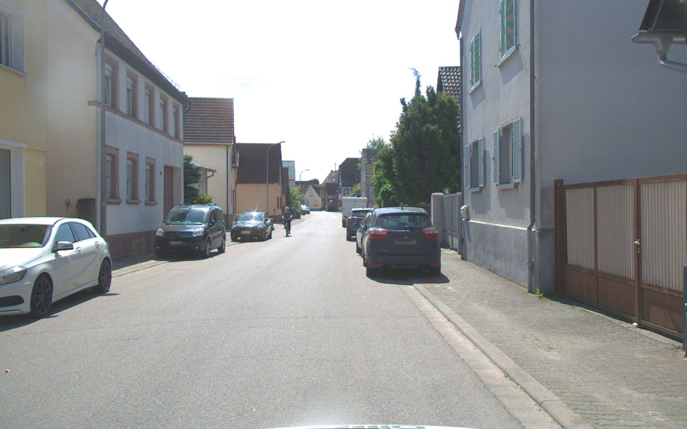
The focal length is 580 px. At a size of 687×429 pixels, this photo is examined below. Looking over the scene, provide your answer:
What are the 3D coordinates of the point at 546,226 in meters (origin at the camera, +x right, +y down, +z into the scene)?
(3.49, 0.26, 10.22)

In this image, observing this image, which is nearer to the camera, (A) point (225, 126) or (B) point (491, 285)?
(B) point (491, 285)

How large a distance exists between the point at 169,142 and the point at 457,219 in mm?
12755

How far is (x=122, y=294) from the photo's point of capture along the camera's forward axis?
35.5 ft

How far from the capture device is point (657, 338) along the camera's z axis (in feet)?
22.0

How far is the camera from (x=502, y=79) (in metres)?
12.8

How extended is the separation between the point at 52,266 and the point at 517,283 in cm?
834

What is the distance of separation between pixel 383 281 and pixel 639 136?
18.8 feet

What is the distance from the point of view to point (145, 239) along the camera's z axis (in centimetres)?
2155

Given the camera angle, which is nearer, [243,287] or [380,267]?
[243,287]

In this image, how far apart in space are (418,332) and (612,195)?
345 centimetres

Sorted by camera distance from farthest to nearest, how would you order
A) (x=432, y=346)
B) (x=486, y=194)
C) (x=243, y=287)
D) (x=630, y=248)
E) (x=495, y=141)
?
(x=486, y=194) > (x=495, y=141) > (x=243, y=287) > (x=630, y=248) > (x=432, y=346)

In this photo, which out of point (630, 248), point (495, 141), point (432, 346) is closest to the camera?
point (432, 346)

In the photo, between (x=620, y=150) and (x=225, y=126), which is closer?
(x=620, y=150)

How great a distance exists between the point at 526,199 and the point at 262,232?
21667 millimetres

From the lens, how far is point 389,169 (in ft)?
92.8

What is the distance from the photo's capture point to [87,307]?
949 cm

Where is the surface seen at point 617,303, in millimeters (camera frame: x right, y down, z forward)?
(3806, 1248, 8195)

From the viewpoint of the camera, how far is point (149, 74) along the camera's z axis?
2184 centimetres

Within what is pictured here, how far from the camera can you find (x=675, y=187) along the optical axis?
6.82 m

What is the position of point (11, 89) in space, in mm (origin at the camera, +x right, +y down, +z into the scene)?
(-7253, -2492, 12399)

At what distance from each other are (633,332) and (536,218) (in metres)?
3.55

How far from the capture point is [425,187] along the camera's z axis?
2602cm
